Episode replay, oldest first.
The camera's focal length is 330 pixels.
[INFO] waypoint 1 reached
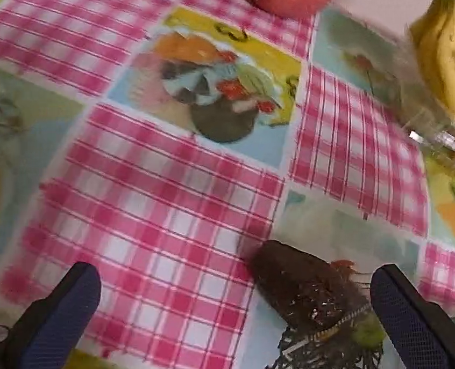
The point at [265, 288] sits 6.3in from the camera.
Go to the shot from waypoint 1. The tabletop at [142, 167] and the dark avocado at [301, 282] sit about 4.0in from each other.
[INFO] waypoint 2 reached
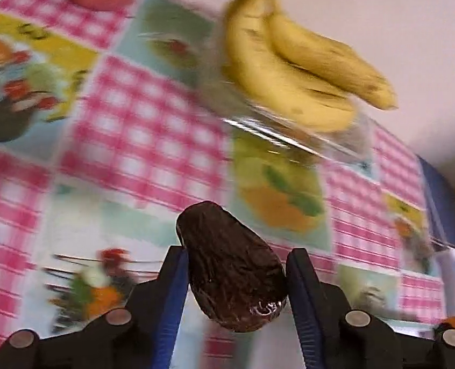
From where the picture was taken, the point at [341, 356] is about 2.6in away.
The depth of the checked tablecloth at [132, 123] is 9.2in.
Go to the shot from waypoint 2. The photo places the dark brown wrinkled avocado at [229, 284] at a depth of 4.7in.
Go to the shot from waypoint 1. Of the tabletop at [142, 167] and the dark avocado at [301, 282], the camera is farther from the tabletop.
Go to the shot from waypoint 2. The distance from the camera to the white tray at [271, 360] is 8.7in.
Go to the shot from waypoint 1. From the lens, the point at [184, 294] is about 6.2in away.
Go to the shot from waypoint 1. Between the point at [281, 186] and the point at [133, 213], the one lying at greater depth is the point at [281, 186].
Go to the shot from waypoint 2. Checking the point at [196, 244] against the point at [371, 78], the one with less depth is the point at [196, 244].
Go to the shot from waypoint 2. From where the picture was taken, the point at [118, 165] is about 8.5in away.
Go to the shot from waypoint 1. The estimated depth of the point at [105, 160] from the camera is 6.7in.
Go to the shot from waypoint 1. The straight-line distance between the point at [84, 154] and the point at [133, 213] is 1.7in.
